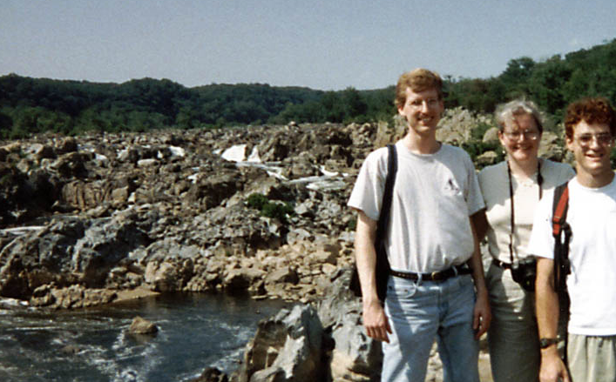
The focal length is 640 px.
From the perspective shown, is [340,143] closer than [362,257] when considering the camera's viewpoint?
No

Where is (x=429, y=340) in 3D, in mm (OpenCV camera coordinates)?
(528, 650, 2766)

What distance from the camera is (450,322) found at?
276 cm

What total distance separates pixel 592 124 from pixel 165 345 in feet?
36.7

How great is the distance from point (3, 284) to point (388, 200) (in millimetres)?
16106

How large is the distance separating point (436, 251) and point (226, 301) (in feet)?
44.2

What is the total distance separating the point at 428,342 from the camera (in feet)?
9.03

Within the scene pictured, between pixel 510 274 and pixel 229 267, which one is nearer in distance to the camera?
pixel 510 274

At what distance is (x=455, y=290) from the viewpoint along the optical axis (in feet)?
8.96

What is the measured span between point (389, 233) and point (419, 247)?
140mm

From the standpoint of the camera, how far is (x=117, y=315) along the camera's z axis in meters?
14.8

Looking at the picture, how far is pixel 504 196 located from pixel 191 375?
897 cm

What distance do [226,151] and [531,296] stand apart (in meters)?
39.1

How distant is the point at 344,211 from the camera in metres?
22.8

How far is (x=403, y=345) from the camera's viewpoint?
2.72 meters

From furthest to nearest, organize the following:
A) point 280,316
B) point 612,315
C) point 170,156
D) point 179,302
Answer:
point 170,156 > point 179,302 > point 280,316 > point 612,315

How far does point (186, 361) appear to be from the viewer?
1152 centimetres

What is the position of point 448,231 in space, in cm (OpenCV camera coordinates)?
(59, 17, 270)

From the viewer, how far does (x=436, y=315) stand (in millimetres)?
2729

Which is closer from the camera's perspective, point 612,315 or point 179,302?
point 612,315

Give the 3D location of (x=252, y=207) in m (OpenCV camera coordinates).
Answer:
(-1.86, 0.56, 21.18)

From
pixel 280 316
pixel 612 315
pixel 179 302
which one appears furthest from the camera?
pixel 179 302

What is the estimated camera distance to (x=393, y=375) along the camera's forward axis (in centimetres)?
274
